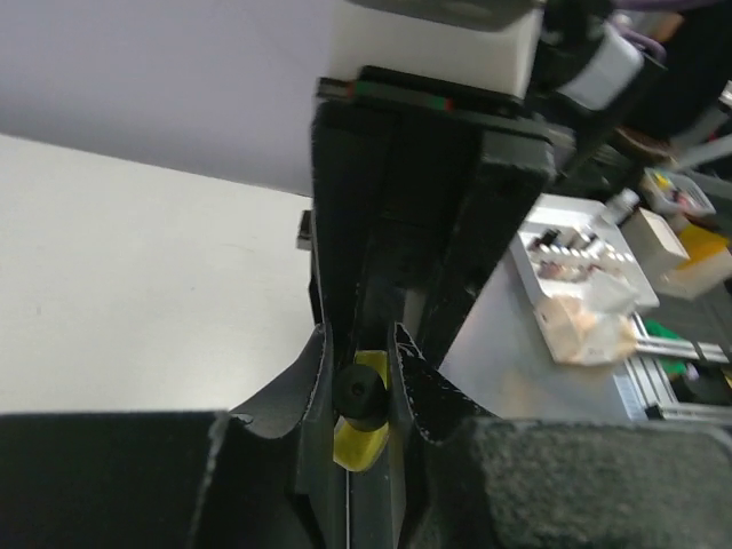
> Which of pixel <659, 254> or pixel <183, 371> is the shorter distance from the camera? Reply in plain English.
Between pixel <183, 371> and pixel <659, 254>, the nearer to the camera turns out to be pixel <183, 371>.
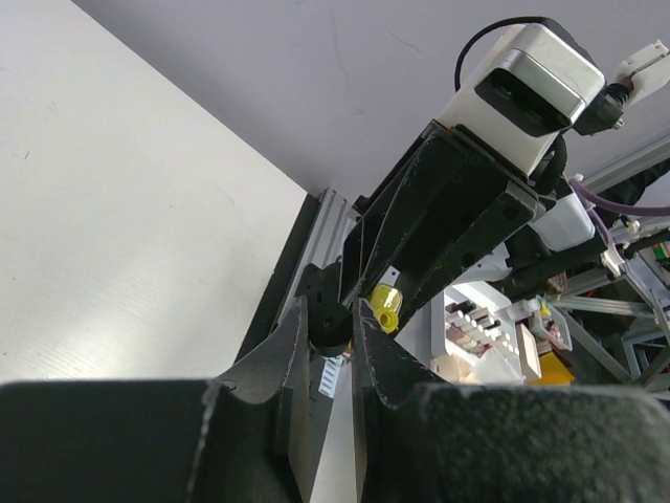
> Which of pixel <359, 19> or pixel <338, 117> is the shorter distance from the camera? Reply in plain English.
Between pixel <338, 117> and pixel <359, 19>, the nearer to the camera turns out to be pixel <359, 19>.
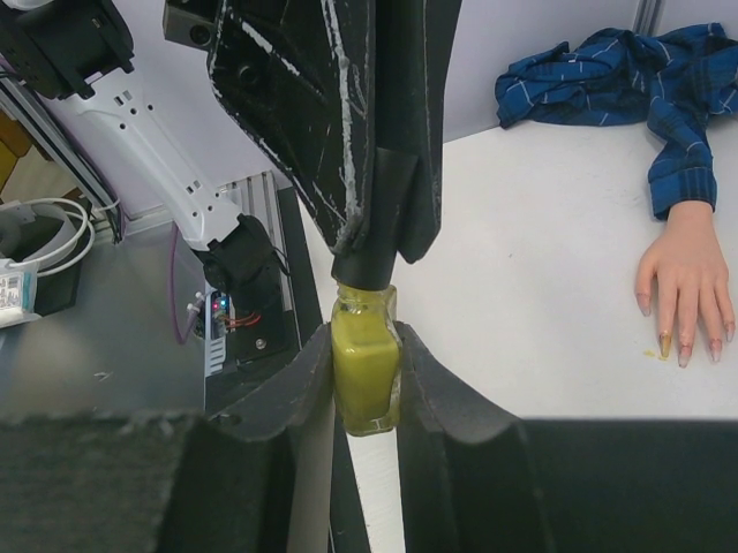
> Which of pixel <533, 265> or pixel <51, 283> is the shorter distance from the camera? Reply in plain English.
Between pixel <51, 283> and pixel <533, 265>, the nearer to the camera turns out to be pixel <533, 265>.
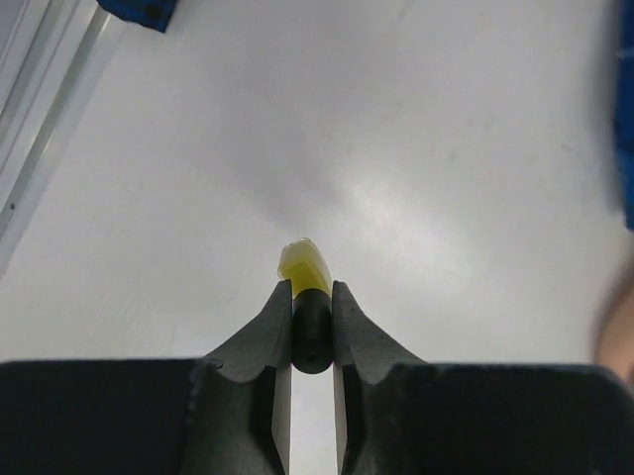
> Which of pixel <232, 81> or pixel <590, 425> is the shorter distance from the camera? Reply in plain English.
Between pixel <590, 425> and pixel <232, 81>, the nearer to the camera turns out to be pixel <590, 425>.
